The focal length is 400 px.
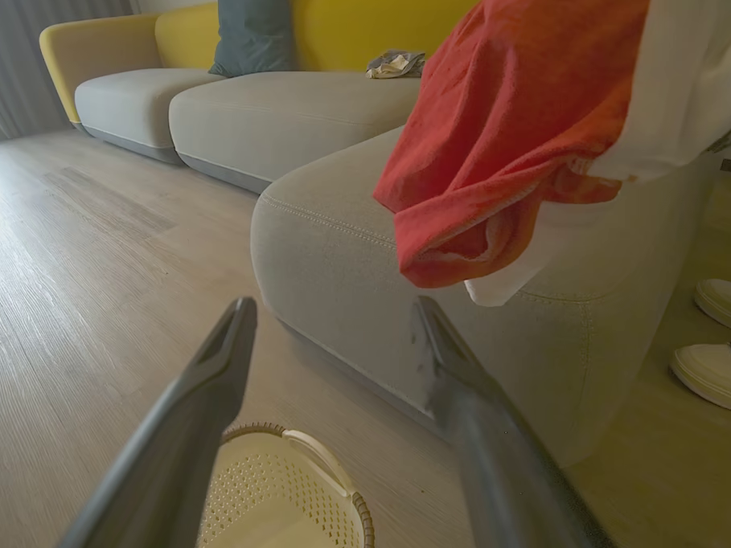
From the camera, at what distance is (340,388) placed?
726mm

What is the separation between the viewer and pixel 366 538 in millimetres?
384

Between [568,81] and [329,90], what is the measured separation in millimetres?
1140

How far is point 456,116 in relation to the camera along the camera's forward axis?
0.184 meters

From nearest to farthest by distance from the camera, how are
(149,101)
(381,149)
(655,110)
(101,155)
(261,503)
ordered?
(655,110), (261,503), (381,149), (149,101), (101,155)

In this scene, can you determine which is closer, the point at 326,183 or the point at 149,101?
the point at 326,183

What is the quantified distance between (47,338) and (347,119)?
876 millimetres

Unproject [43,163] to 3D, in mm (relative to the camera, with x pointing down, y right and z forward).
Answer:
(-608, -1770, 2021)

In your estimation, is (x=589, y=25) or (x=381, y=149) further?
(x=381, y=149)

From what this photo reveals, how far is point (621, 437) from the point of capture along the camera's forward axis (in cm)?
64.4

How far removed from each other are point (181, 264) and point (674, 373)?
1165 mm

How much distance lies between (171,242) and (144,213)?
307 millimetres

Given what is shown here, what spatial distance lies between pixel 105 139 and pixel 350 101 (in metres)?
1.806

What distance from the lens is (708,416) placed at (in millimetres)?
666

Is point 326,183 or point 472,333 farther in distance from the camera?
point 326,183

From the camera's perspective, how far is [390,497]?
22.25 inches

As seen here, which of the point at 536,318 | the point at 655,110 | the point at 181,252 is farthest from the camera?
the point at 181,252

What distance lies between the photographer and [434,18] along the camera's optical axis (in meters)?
1.252

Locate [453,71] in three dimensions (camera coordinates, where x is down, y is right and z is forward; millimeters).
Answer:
(-99, 43, 191)

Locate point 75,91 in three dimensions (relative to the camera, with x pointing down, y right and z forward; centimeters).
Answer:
(-108.4, -171.4, 217.1)

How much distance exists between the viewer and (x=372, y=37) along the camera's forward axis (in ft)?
4.653

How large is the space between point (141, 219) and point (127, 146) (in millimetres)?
867

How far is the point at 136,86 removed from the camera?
1703mm
